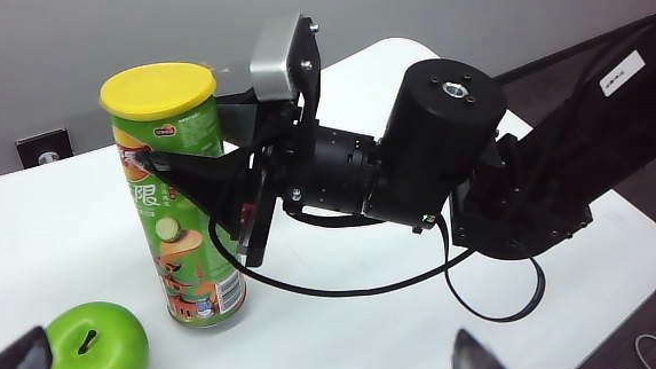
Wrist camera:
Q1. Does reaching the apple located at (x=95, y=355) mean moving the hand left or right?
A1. Left

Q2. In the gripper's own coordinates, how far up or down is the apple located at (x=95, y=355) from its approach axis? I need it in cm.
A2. 22.1 cm down

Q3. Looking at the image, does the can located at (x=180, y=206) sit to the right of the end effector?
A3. No

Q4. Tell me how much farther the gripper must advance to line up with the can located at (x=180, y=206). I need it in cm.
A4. 21.2 cm

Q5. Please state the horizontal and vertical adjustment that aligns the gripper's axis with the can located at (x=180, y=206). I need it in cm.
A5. 7.1 cm left; 12.5 cm down

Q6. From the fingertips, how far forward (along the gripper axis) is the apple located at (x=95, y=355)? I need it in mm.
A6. 173 mm

